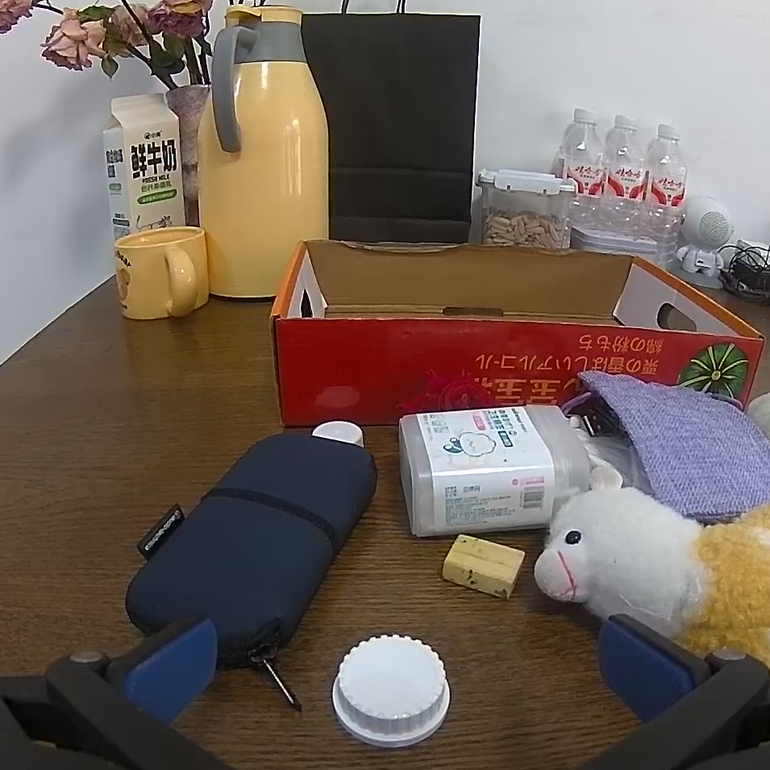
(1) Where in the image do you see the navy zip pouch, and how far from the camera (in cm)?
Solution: (260, 530), 23.7 cm
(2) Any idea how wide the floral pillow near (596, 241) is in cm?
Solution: No floral pillow in view, so I can't say.
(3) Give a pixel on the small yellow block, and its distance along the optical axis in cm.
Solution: (484, 567), 24.9 cm
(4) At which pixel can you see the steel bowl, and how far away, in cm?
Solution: This photo doesn't show any steel bowl.
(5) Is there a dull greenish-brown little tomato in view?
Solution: No.
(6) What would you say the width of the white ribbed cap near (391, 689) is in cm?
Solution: Approximately 4.0 cm.
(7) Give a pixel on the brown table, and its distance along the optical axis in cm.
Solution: (10, 514), 28.0 cm
